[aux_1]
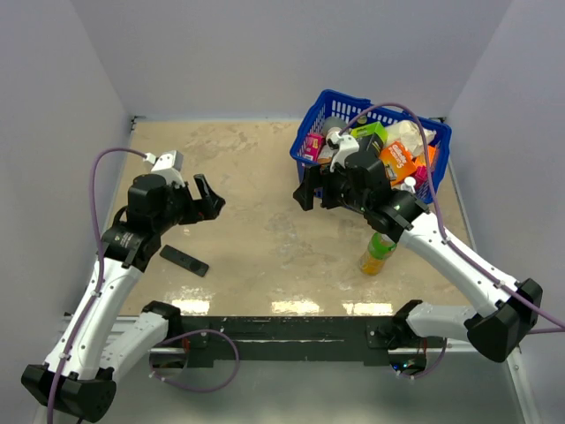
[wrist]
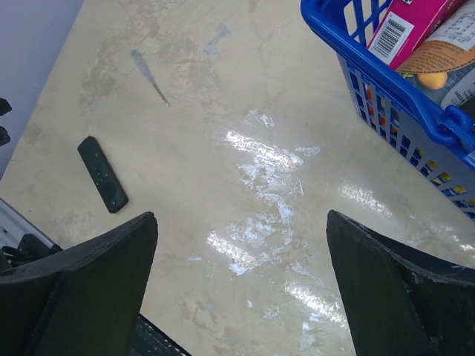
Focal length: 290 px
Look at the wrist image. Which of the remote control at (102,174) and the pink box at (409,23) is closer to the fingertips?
the pink box
